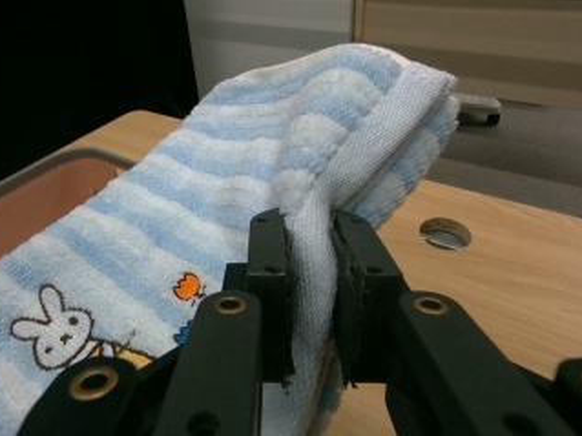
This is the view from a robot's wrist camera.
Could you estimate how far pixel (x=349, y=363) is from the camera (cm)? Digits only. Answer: 7.9
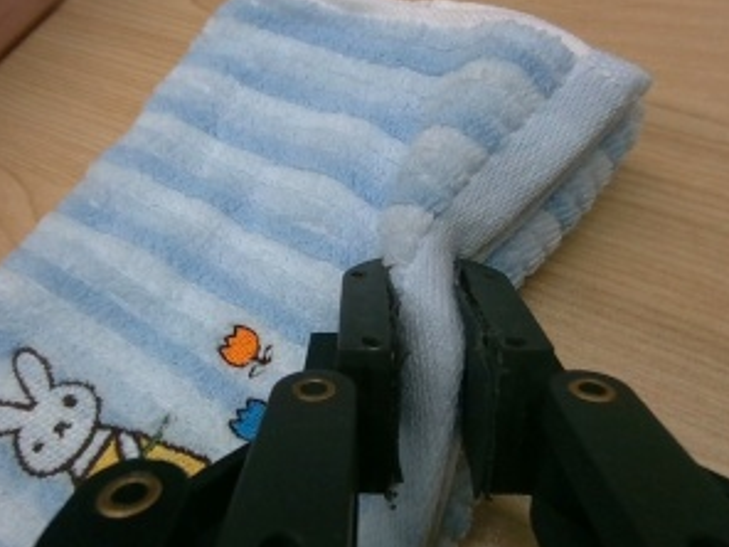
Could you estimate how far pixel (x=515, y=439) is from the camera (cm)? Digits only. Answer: 7.3
